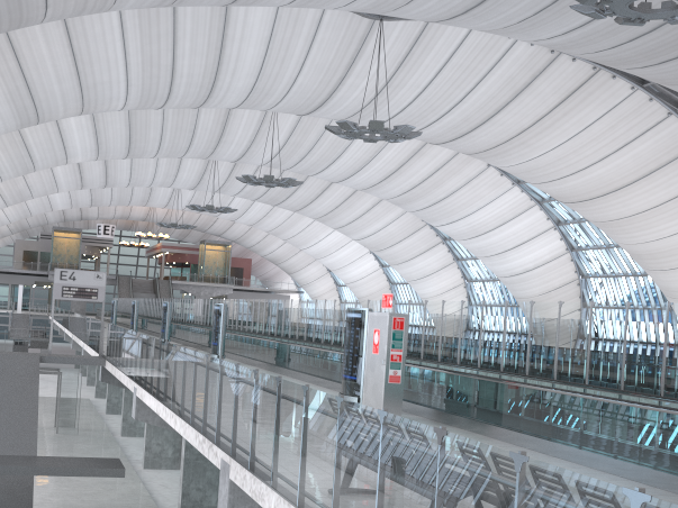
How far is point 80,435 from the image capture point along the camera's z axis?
48.5m

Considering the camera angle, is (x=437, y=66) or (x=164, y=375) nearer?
(x=164, y=375)

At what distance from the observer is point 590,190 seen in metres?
52.7

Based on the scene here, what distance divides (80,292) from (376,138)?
52.9 ft

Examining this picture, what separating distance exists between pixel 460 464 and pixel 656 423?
22.3 feet

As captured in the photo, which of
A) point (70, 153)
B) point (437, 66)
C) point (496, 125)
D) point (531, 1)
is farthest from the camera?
point (70, 153)

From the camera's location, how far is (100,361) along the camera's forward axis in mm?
28937

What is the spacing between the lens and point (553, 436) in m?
13.7

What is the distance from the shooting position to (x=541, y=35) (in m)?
35.3

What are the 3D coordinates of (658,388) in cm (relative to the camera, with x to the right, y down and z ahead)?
(447, 189, 1405)

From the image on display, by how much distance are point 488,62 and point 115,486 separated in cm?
2438

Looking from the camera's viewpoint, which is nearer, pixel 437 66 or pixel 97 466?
pixel 97 466

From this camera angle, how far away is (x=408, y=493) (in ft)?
20.2

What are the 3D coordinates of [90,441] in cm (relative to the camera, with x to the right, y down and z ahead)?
(-1185, 892, 4674)

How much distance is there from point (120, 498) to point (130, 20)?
18986 millimetres

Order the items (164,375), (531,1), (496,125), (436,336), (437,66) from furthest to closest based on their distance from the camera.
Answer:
(496,125) → (437,66) → (531,1) → (436,336) → (164,375)

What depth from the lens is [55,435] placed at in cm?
4779

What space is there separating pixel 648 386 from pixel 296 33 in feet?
102

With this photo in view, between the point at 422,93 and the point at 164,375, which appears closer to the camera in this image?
the point at 164,375

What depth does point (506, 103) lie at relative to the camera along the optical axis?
156 feet

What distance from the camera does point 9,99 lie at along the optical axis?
42.3 meters

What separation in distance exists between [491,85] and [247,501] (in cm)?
3756

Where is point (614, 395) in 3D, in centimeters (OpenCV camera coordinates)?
(401, 206, 1458)
